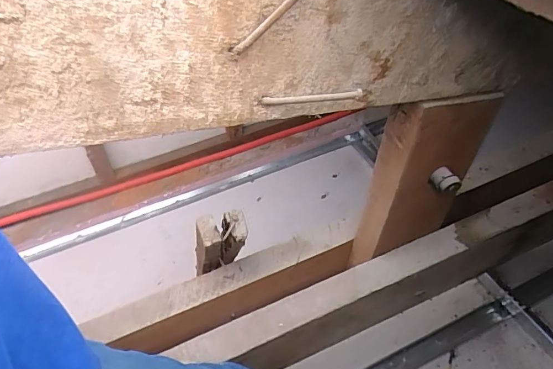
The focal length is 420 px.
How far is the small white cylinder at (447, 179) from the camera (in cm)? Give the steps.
Edge pixels: (433, 171), (457, 191)
Real size ~ 3.6 cm
Size in the image = sqrt((457 - 433)**2 + (191 - 171)**2) = 31 px
Distance from the camera = focal length * real size / size in the image = 420 * 3.6 / 31 = 48.8 cm
